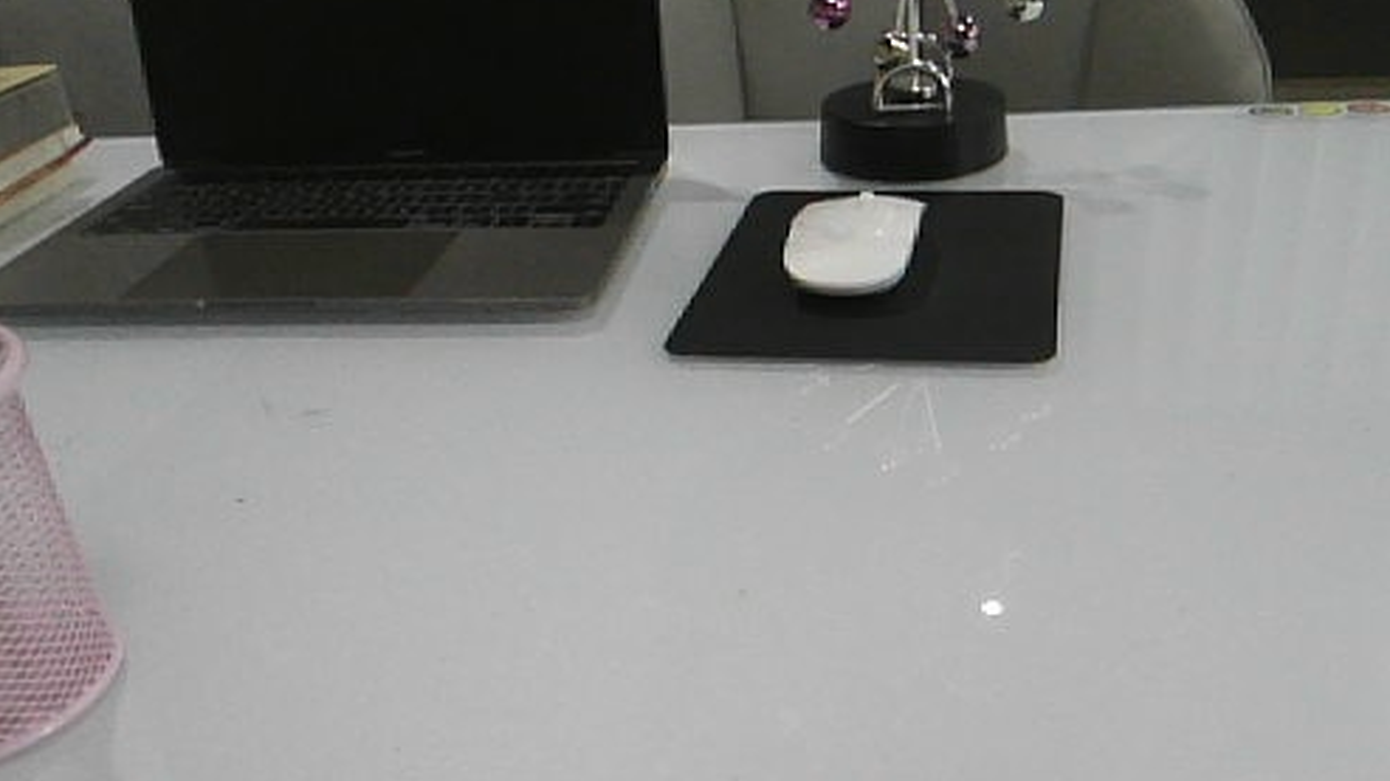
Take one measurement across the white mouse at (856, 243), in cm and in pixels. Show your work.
Actual size ≈ 5.7 cm
Opposite edges: (785, 243), (912, 243)
Size in the image = 912 - 785 = 127 px
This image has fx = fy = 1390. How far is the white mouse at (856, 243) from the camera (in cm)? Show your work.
Distance from the camera = focal length · actual size / size in the image = 1390 · 5.7 / 127 = 62.4 cm
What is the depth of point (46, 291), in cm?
65.5
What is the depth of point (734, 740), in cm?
37.4
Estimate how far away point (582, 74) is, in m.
0.775
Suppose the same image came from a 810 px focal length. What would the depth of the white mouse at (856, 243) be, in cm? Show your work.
Distance from the camera = focal length · actual size / size in the image = 810 · 5.7 / 127 = 36.4 cm
